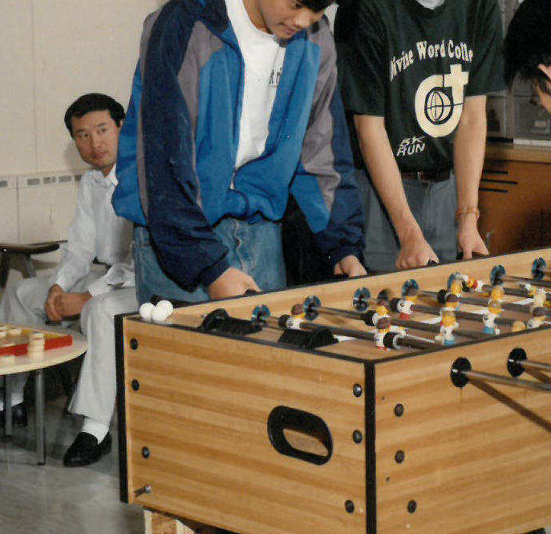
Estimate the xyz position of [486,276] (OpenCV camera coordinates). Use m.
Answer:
(0.52, 0.02, 3.87)

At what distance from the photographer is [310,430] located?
293 centimetres

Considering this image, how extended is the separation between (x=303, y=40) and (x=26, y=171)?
13.2ft

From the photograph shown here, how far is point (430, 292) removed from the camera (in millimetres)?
3721

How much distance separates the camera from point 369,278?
3.68 metres

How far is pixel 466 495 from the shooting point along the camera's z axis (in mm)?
2997

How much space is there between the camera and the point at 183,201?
3.62 meters

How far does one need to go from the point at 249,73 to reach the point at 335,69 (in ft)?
1.08

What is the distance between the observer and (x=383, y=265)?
182 inches

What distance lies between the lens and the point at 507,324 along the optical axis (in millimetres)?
3351

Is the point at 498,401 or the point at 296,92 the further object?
the point at 296,92

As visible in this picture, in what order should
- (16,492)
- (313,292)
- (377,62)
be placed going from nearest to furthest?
(313,292) → (377,62) → (16,492)

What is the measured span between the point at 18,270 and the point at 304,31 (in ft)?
12.2

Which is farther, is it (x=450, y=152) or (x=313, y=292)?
(x=450, y=152)

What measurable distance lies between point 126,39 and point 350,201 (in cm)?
407

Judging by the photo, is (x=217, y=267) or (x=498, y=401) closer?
(x=498, y=401)

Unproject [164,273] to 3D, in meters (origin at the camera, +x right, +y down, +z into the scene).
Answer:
(-0.27, 0.02, 3.86)

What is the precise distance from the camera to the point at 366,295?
3570 mm

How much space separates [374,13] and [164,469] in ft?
5.65

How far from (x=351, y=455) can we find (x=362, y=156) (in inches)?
71.9

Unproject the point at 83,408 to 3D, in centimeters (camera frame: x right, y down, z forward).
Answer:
(-71, 52, 584)

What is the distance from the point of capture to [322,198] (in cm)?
406

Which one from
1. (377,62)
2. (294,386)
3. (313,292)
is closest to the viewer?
(294,386)
